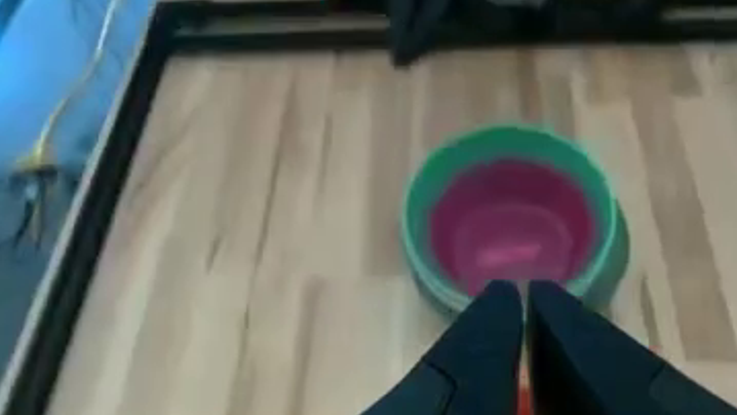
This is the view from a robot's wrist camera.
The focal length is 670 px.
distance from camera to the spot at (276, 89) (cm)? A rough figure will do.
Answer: The spot at (276, 89) sits about 71cm away.
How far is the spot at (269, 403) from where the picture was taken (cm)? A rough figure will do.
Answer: I'd estimate 52cm.
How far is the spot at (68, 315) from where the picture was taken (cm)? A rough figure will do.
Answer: Somewhere near 58cm.
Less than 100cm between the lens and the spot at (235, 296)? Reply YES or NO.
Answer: YES
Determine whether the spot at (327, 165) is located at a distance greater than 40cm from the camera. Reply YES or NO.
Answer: YES
